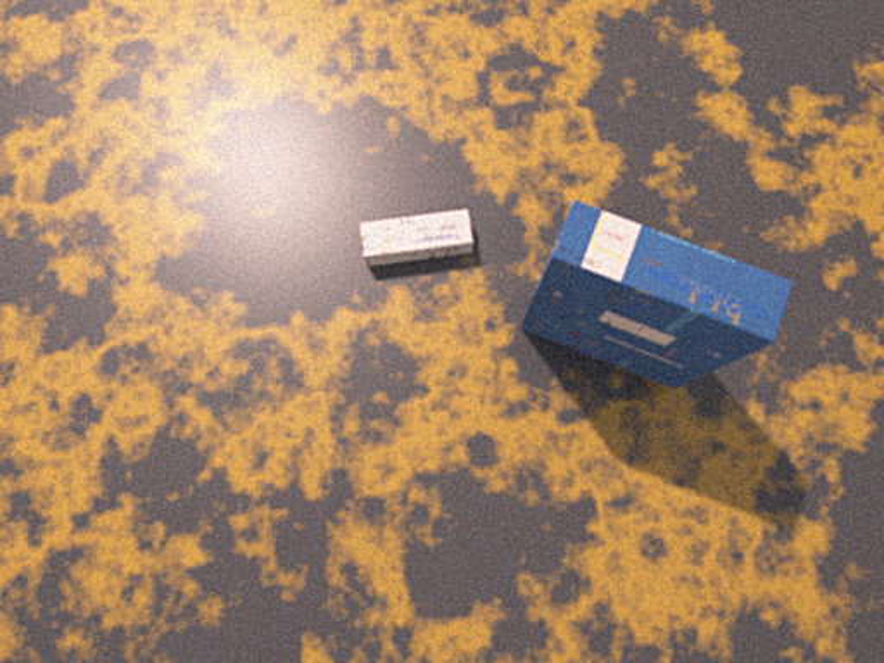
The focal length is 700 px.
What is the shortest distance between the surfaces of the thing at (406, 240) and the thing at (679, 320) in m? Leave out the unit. 0.048
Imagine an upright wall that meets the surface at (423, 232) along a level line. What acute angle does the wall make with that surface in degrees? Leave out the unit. 90
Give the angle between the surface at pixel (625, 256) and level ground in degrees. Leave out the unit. 0
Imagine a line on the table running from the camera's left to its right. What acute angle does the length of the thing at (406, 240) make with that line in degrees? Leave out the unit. 8
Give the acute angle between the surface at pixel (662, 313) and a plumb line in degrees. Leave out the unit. 0
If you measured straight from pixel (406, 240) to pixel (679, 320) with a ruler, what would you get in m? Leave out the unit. 0.186
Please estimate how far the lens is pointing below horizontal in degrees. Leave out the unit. 77
